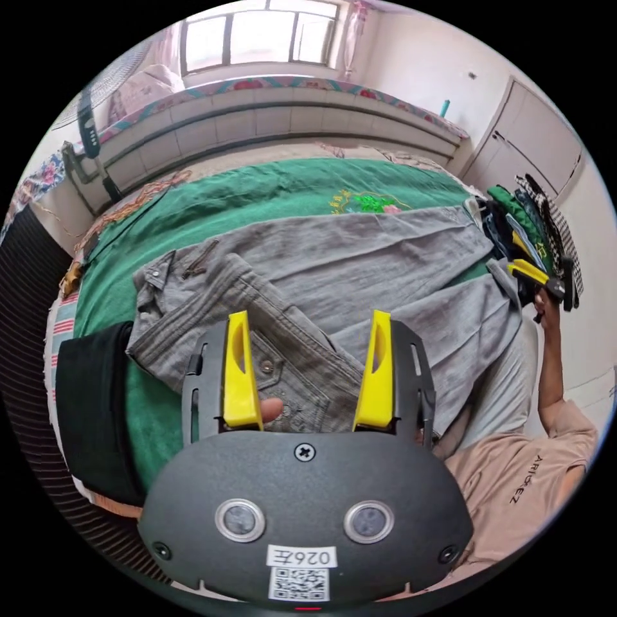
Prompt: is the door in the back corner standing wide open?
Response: no, it looks shut

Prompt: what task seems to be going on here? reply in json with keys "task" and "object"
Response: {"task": "folding clothes", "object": "grey pants"}

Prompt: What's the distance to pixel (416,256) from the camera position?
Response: 419 mm

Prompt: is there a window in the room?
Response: yes, there's a bright window with bars at the back of the room.

